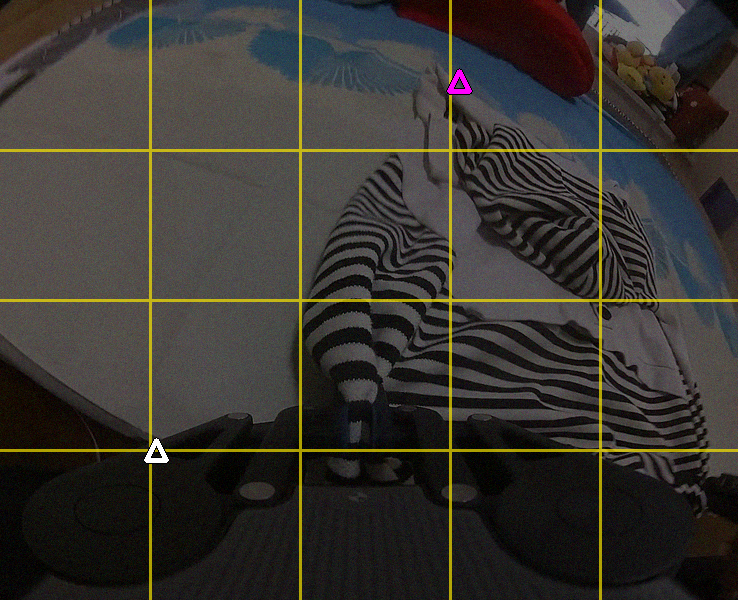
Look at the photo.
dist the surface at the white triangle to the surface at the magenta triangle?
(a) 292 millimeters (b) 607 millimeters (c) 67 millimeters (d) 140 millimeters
(b) 607 millimeters
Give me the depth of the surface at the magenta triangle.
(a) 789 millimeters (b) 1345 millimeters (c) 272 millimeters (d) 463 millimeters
(d) 463 millimeters
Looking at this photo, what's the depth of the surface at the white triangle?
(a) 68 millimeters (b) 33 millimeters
(a) 68 millimeters
